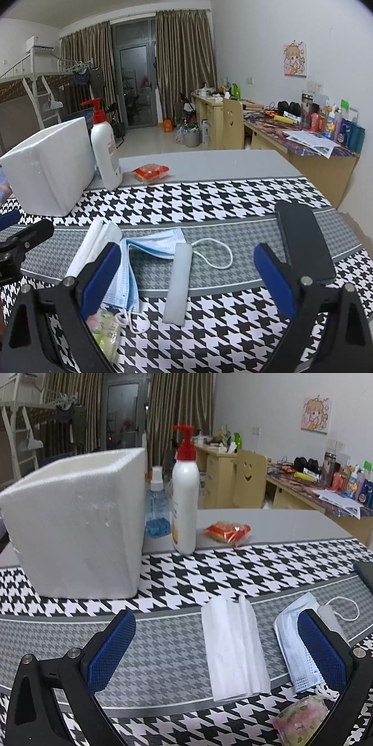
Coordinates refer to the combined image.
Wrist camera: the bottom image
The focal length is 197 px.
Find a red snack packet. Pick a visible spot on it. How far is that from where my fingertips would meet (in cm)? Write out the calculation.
Where the fingertips would meet: at (215, 604), depth ≈ 13.1 cm
Red snack packet: at (229, 532), depth ≈ 34.7 cm
Ahead = object depth - fingertip depth = 34.7 - 13.1 = 21.6 cm
Right of the fingertips ≈ 2.4 cm
Down from the fingertips ≈ -7.1 cm
Straight-line distance = sqrt(ahead^2 + right^2 + down^2) = sqrt(21.6^2 + 2.4^2 + (-7.1)^2) = 22.9 cm
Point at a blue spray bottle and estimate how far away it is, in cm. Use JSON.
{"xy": [156, 513], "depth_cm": 33.5}
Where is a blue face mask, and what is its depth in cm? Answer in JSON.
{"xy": [294, 647], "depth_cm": 16.8}
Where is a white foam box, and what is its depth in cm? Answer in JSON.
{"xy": [77, 523], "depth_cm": 15.3}
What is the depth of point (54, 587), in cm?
19.0
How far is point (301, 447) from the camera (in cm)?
133.5
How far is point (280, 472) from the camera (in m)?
1.072
